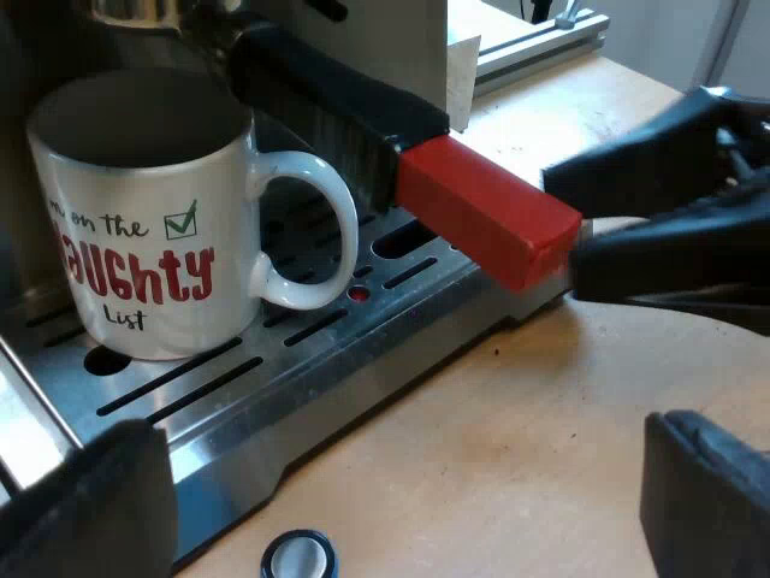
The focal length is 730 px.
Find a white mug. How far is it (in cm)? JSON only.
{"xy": [153, 174], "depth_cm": 24.8}
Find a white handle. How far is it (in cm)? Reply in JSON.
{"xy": [306, 167], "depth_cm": 28.3}
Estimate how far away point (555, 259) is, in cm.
17.3
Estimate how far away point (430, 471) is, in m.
0.349
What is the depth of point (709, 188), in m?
0.303
